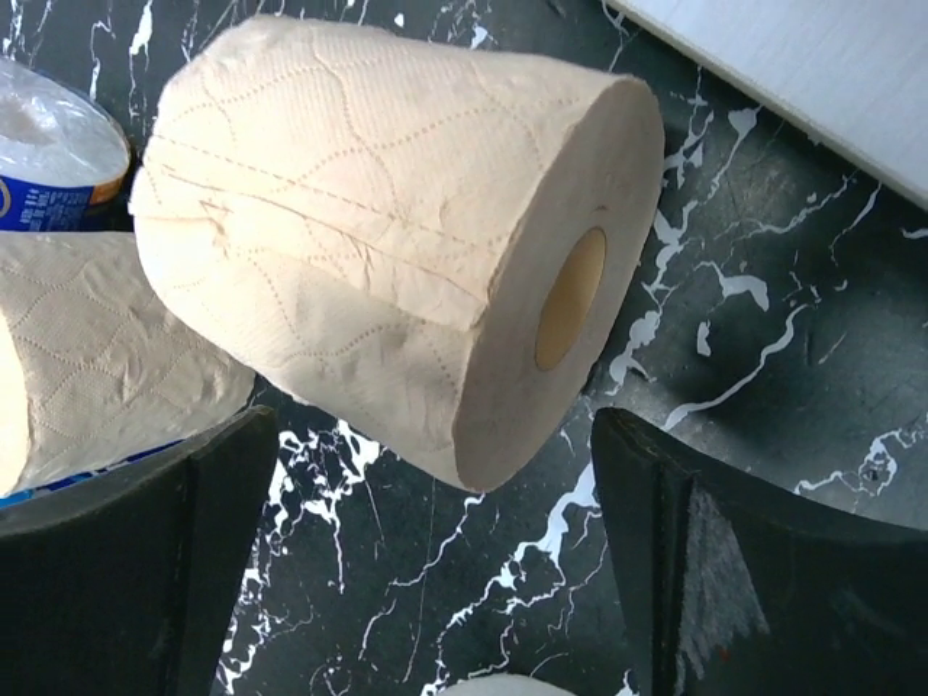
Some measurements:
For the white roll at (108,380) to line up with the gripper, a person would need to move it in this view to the right.
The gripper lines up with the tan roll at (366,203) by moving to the left.
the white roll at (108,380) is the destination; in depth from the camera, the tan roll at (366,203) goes farther
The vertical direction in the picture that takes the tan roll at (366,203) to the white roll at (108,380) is down.
